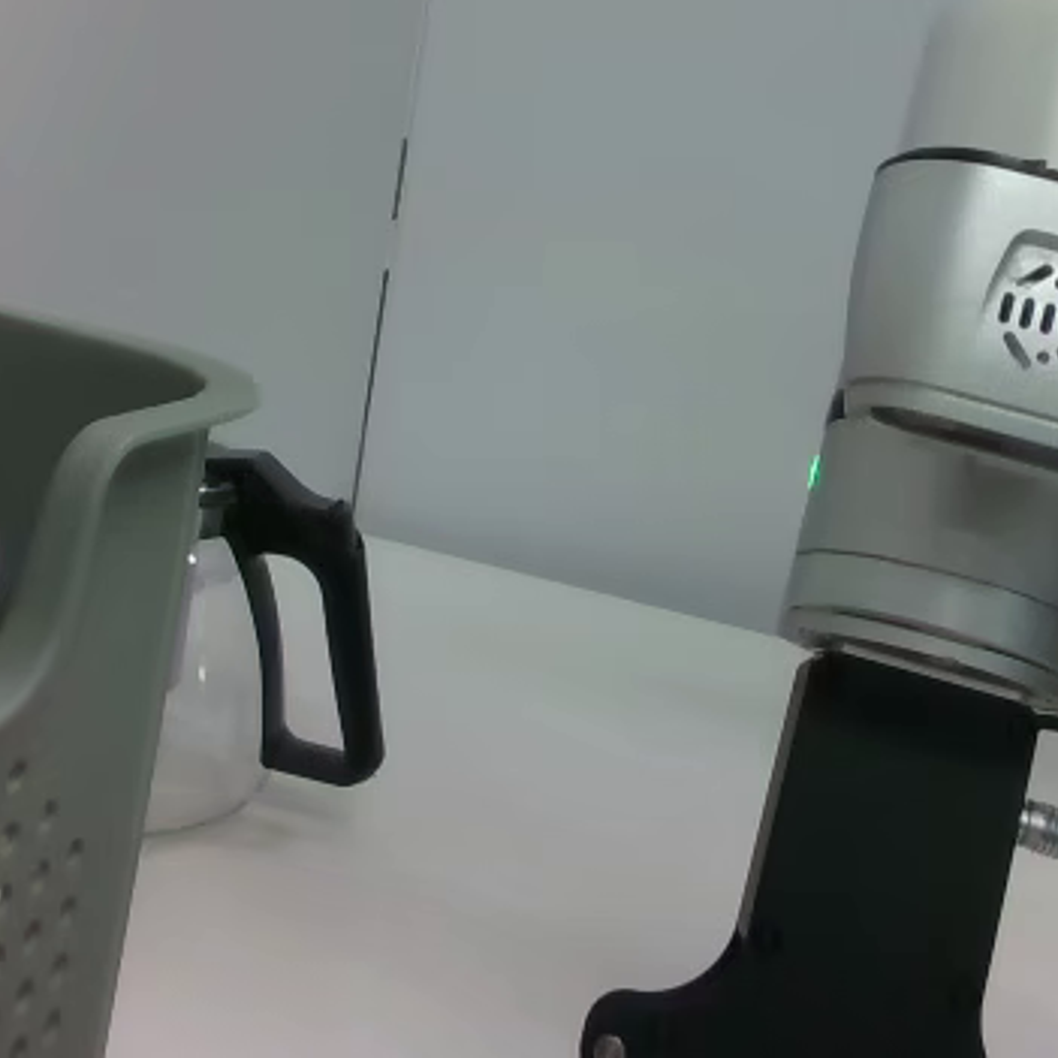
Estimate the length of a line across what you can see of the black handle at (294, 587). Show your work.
Actual size: about 11.4 cm
Edges: (259, 454), (348, 786)
Size in the image = sqrt((348 - 259)^2 + (786 - 454)^2) = 344 px
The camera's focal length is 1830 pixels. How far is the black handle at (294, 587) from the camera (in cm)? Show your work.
Depth = focal length * actual size / size in the image = 1830 * 11.4 / 344 = 60.6 cm
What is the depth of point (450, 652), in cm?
80.4
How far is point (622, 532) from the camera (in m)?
0.96
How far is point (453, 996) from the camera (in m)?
0.52
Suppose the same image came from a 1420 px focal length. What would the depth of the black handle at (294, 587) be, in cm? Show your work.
Depth = focal length * actual size / size in the image = 1420 * 11.4 / 344 = 47.1 cm
